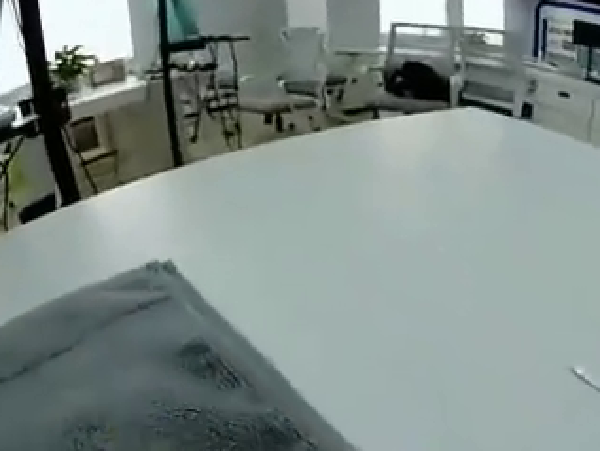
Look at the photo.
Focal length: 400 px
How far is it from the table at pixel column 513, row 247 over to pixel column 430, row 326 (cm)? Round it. 13 cm.
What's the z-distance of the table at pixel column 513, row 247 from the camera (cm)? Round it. 29 cm.
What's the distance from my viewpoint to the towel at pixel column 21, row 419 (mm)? 153 mm.
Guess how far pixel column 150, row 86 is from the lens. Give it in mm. 1836 mm.
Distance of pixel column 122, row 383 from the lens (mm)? 179 mm.
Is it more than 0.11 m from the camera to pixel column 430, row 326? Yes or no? Yes.
